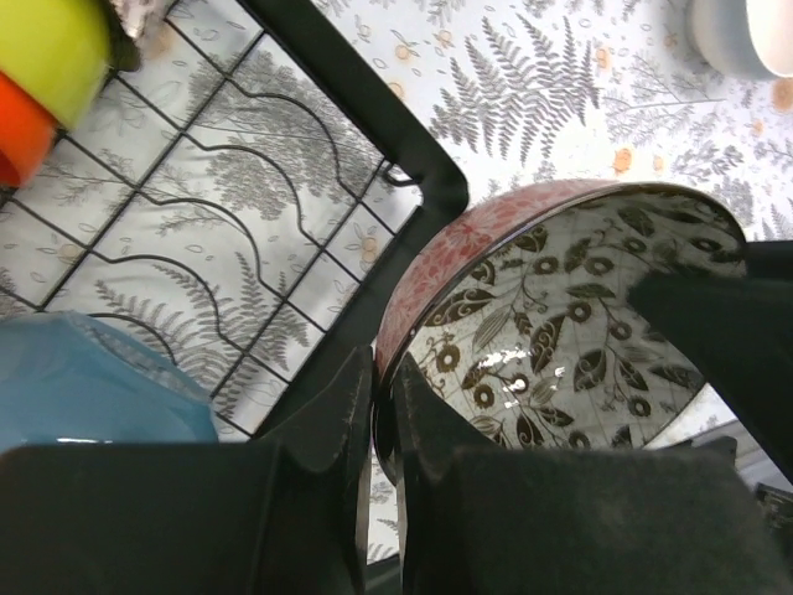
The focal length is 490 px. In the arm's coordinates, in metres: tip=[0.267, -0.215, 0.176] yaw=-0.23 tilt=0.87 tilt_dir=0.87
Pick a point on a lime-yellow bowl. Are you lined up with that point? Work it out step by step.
Lime-yellow bowl: pixel (53, 40)
Spot straight below the gripper: (260, 301)
Error right in the picture ≈ -0.085 m
Error up in the picture ≈ 0.098 m
Picture right, in the arm's axes = (cos(yaw), sin(yaw)) = (cos(-0.23), sin(-0.23)) = (0.974, -0.228)
Picture up, in the arm's axes = (-sin(yaw), cos(yaw)) = (0.228, 0.974)
Move = error right * picture right + error up * picture up = -0.085 * (0.974, -0.228) + 0.098 * (0.228, 0.974) = (-0.060, 0.115) m
Goal = tip + move = (0.267, -0.215) + (-0.060, 0.115) = (0.207, -0.100) m
Length of the move = sqrt((-0.060)^2 + 0.115^2) = 0.130 m
Lined up (within 0.02 m)? 0.130 >= 0.02, so no
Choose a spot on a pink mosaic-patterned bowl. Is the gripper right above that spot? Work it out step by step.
Pink mosaic-patterned bowl: pixel (513, 316)
Spot straight below the gripper: (260, 301)
Error right in the picture ≈ 0.060 m
Error up in the picture ≈ 0.008 m, after correcting for the viewing angle (in raw pixels, the point is below the landing spot)
Picture right, in the arm's axes = (cos(yaw), sin(yaw)) = (cos(-0.23), sin(-0.23)) = (0.974, -0.228)
Picture up, in the arm's axes = (-sin(yaw), cos(yaw)) = (0.228, 0.974)
Move = error right * picture right + error up * picture up = 0.060 * (0.974, -0.228) + 0.008 * (0.228, 0.974) = (0.060, -0.006) m
Goal = tip + move = (0.267, -0.215) + (0.060, -0.006) = (0.327, -0.221) m
Length of the move = sqrt(0.060^2 + (-0.006)^2) = 0.060 m
Lined up (within 0.02 m)? 0.060 >= 0.02, so no
